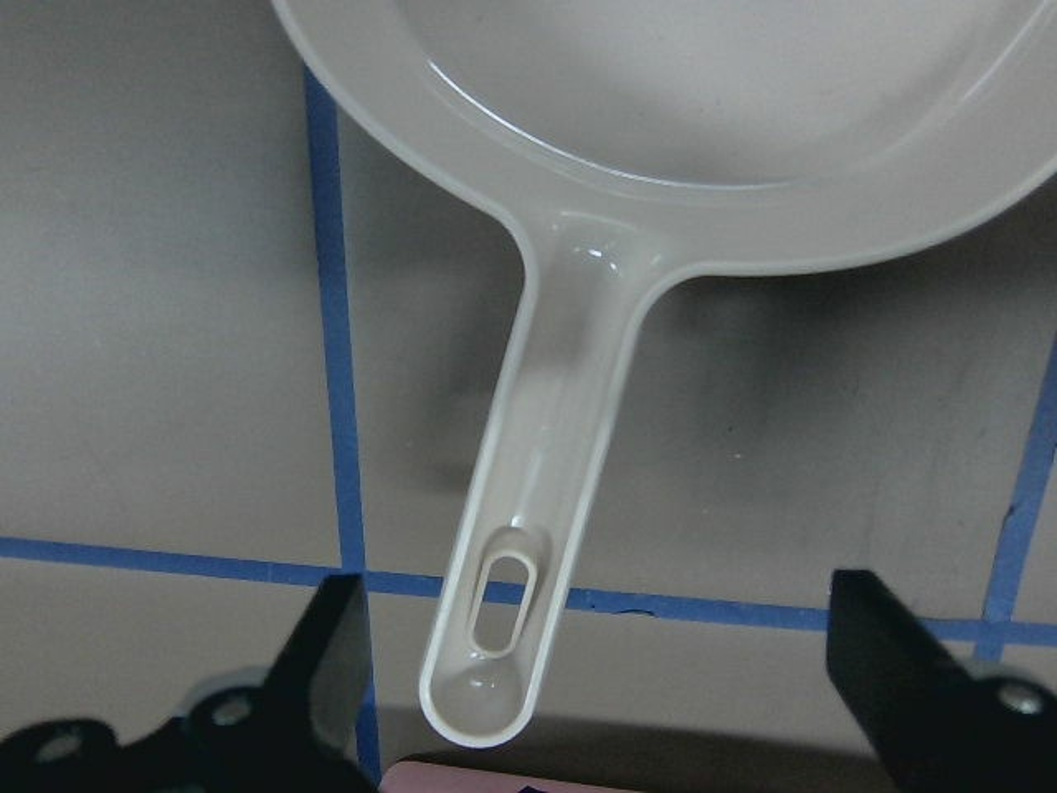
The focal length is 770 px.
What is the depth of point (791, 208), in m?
0.228
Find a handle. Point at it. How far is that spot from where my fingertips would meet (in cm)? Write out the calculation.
Where the fingertips would meet: pixel (597, 582), depth ≈ 15.9 cm
Handle: pixel (592, 288), depth ≈ 21.3 cm
Ahead = object depth - fingertip depth = 21.3 - 15.9 = 5.4 cm
Right of the fingertips ≈ 0.2 cm
Down from the fingertips ≈ -6.8 cm
Straight-line distance = √(ahead² + right² + down²) = √(5.4² + 0.2² + (-6.8)²) = 8.7 cm
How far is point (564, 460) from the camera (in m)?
0.216
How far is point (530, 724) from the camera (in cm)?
31.6
